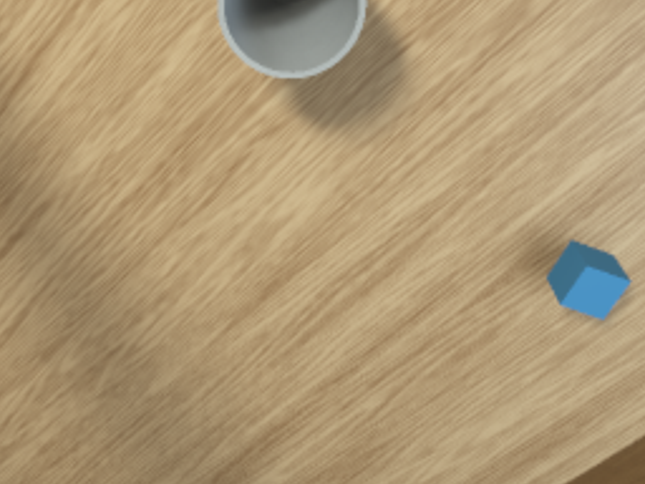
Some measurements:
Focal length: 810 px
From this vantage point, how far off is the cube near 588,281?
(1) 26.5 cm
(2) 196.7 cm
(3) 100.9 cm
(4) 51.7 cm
(4)

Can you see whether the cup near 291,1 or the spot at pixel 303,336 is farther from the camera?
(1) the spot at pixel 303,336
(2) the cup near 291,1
(1)

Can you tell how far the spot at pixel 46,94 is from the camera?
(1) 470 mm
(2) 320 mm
(1)

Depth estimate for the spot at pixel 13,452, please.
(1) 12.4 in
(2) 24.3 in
(2)

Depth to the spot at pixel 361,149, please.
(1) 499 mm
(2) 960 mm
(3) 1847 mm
(1)

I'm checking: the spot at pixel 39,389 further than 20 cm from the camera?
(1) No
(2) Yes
(2)

